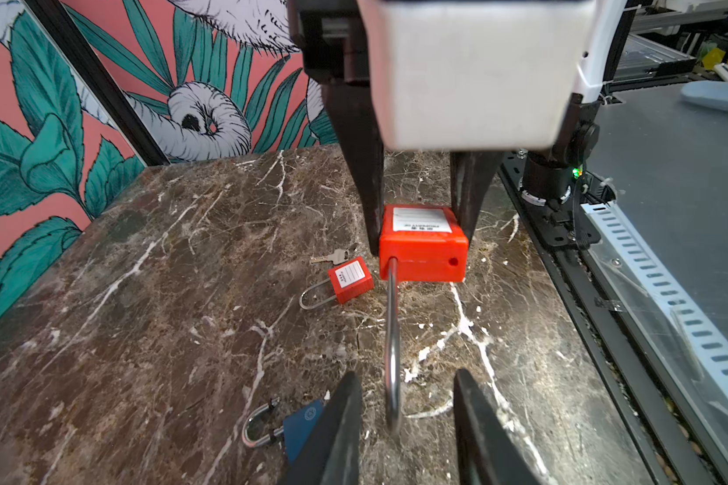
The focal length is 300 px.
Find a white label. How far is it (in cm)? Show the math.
Position in the image: (411, 219)
Endpoints: (393, 218), (447, 220)
Apparent span = sqrt((447 - 393)**2 + (220 - 218)**2) = 54 px
Actual span ~ 2.6 cm
Depth = focal length * actual span / apparent span = 300 * 2.6 / 54 = 14.4 cm
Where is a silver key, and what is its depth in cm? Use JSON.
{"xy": [339, 257], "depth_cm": 40.0}
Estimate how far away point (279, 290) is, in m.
0.375
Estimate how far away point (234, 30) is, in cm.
54.9
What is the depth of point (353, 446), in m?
0.082
